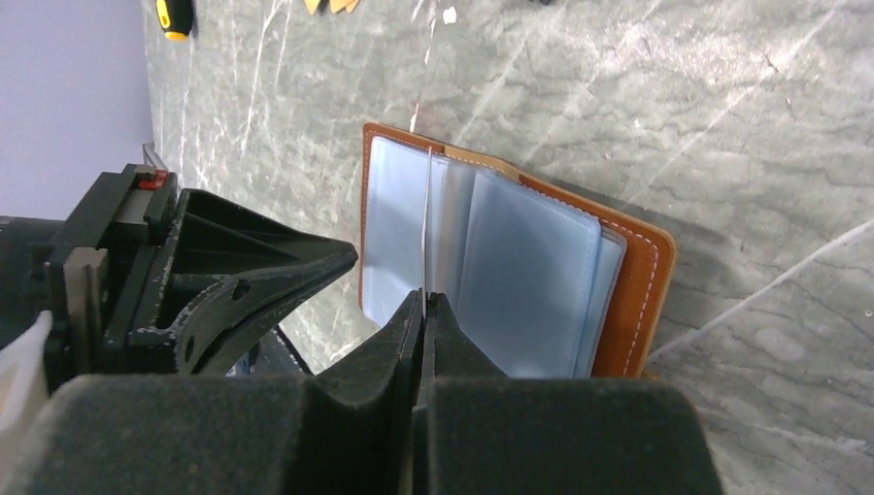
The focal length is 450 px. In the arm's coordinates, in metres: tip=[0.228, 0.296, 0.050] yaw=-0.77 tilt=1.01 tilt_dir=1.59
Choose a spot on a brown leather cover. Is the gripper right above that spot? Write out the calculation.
Brown leather cover: at (650, 253)
Going straight down, the gripper lands at: (482, 285)
Error right in the image ≈ 0.058 m
Error up in the image ≈ 0.022 m
Image right, in the arm's axes = (cos(yaw), sin(yaw)) = (cos(-0.77), sin(-0.77)) = (0.718, -0.696)
Image up, in the arm's axes = (-sin(yaw), cos(yaw)) = (0.696, 0.718)
Move = error right × image right + error up × image up = 0.058 × (0.718, -0.696) + 0.022 × (0.696, 0.718) = (0.057, -0.025) m
Target = tip + move = (0.228, 0.296) + (0.057, -0.025) = (0.285, 0.271) m
Distance to move = √(0.057² + (-0.025)²) = 0.062 m
Lined up (within 0.02 m)? 0.062 ≥ 0.02, so no
